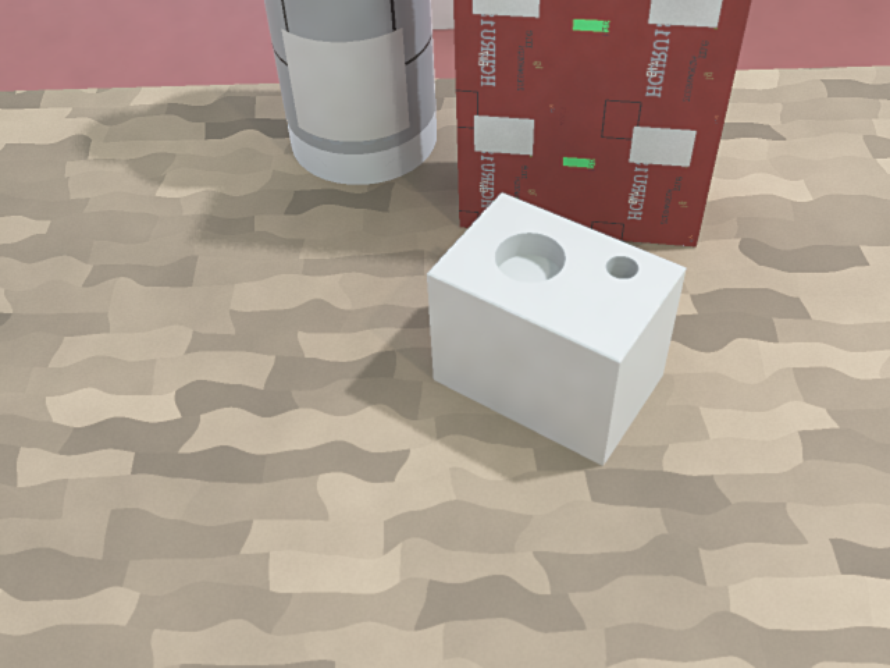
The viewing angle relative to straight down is 41°.
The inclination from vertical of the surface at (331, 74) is 0°.
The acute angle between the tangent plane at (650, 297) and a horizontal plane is 0°.
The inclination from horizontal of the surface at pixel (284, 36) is 90°.
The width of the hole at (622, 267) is 9mm.
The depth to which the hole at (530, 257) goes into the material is 9mm.
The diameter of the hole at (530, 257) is 21mm.
